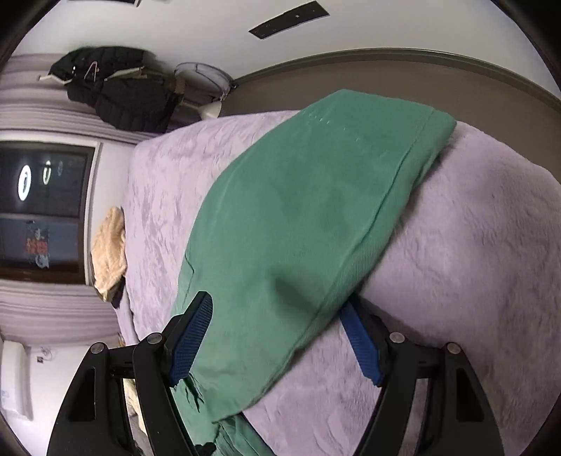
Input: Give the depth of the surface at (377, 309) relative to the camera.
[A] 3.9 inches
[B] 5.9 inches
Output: [A]
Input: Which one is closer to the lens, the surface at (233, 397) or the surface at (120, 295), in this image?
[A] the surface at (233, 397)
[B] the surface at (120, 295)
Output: [A]
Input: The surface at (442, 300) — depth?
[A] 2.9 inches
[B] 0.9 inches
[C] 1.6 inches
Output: [A]
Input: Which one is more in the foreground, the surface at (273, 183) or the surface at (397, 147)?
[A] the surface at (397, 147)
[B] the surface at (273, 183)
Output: [A]
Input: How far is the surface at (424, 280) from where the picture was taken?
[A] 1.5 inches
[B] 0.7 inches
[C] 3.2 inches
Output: [C]
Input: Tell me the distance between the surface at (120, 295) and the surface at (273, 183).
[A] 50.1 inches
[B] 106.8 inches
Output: [A]
